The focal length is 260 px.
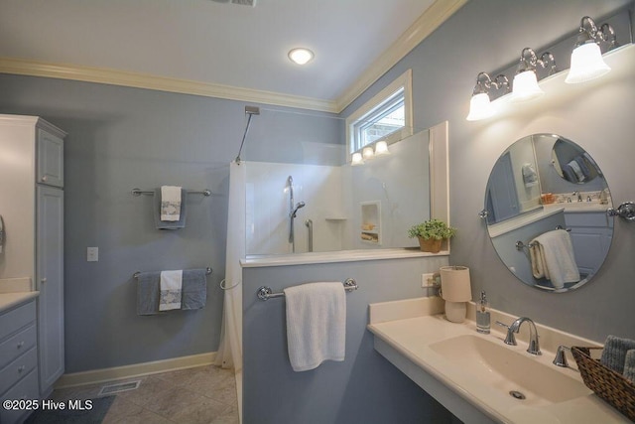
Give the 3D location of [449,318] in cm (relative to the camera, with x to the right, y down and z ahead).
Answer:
(75, 60, 148)

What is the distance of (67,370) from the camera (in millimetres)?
2201

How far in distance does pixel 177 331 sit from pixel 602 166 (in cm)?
307

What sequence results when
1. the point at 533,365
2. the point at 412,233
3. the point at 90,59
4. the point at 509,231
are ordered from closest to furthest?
the point at 533,365
the point at 509,231
the point at 412,233
the point at 90,59

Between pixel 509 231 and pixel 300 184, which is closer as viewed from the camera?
pixel 509 231

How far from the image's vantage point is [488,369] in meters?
1.22

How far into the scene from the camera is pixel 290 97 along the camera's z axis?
283 cm

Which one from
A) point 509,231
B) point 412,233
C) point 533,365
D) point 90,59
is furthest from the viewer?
point 90,59

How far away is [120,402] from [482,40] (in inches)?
135

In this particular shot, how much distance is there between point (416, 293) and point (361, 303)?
37 centimetres

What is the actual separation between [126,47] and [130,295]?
205 centimetres

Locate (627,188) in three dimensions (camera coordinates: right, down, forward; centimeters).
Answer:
(108, -8, 91)

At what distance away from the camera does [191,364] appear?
246 centimetres

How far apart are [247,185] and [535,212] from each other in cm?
198

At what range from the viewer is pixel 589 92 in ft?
3.30

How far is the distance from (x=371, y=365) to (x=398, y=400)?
11.5 inches

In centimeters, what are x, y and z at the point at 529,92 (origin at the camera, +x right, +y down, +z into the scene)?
(89, -50, 110)

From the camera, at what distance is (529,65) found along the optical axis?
1.14 m

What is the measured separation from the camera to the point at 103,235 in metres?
2.31

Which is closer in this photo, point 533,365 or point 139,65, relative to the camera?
point 533,365

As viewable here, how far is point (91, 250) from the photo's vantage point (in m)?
2.28

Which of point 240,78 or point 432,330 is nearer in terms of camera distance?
point 432,330

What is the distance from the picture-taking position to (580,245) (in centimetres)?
104
